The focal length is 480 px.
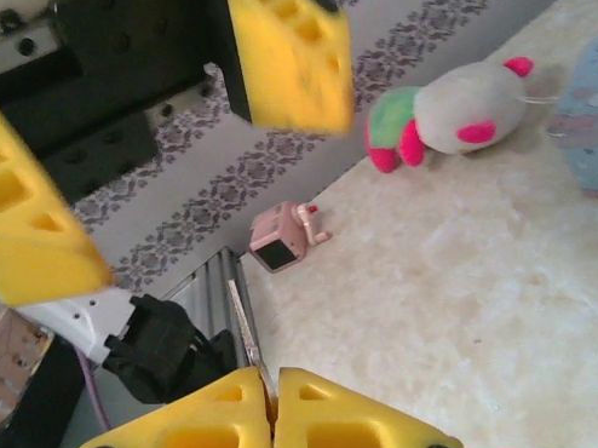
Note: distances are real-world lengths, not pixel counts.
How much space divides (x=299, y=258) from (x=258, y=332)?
11.2 cm

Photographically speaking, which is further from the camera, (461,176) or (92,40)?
(461,176)

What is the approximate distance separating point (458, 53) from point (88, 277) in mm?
763

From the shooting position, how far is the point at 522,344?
0.36 metres

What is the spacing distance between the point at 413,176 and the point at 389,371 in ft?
0.89

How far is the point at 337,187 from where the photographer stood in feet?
2.32

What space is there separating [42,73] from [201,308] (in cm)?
58.1

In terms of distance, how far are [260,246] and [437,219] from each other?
22.1 centimetres

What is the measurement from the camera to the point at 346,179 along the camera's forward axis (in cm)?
70.6

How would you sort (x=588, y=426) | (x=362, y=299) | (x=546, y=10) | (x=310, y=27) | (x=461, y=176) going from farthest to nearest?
(x=546, y=10) → (x=461, y=176) → (x=362, y=299) → (x=588, y=426) → (x=310, y=27)

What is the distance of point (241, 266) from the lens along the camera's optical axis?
2.374ft

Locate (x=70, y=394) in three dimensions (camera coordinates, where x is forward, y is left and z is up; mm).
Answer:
(742, 367, -274)

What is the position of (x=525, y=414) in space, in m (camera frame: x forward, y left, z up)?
(0.328, -0.150, -0.127)

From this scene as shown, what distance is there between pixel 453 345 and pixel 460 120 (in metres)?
0.23

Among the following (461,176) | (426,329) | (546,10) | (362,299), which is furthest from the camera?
(546,10)

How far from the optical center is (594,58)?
416 mm

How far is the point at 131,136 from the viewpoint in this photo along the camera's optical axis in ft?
0.59

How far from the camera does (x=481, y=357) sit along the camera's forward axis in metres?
0.38

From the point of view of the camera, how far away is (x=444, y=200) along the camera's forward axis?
53.5 centimetres

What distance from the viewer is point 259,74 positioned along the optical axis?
168mm

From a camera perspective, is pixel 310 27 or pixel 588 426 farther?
pixel 588 426

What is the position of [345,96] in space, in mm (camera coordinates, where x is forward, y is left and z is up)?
(140, -13, 37)
